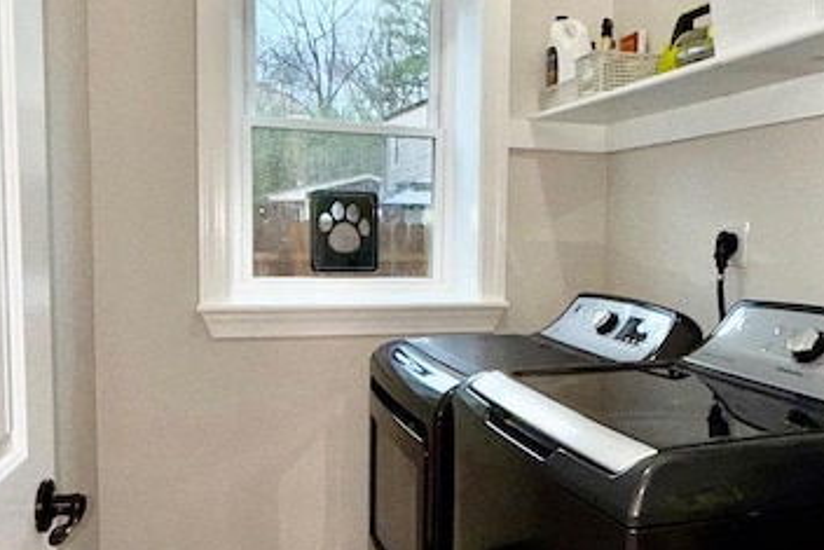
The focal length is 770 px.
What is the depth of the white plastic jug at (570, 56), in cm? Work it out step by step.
Endpoints: (568, 15), (559, 88)
Real span ≈ 21.1 cm
Span in pixels = √((568 − 559)² + (88 − 15)²) = 74 px
Distance = focal length × real span ÷ span in pixels = 770 × 21.1 ÷ 74 = 219.6 cm
